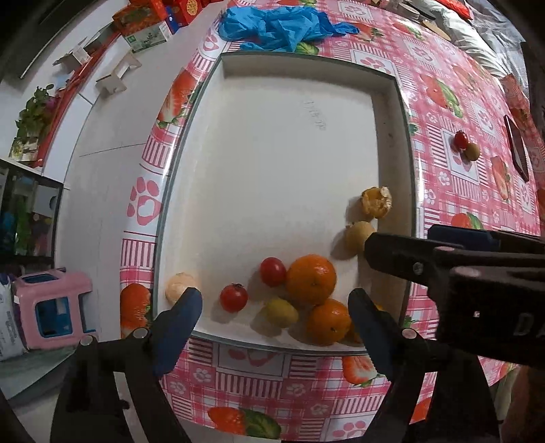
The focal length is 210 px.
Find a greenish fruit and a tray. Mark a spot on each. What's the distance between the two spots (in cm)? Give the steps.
Greenish fruit: at (279, 311), depth ≈ 15.9 cm
Tray: at (396, 112), depth ≈ 17.6 cm
Gap in the image plane ≈ 23.5 cm
Depth gap = 17.6 − 15.9 = 1.7 cm
Total distance = √(gap in the image plane² + depth gap²) = √(23.5² + 1.7²) = 23.6 cm
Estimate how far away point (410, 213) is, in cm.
15.6
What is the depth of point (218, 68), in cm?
18.1
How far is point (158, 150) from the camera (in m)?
0.176
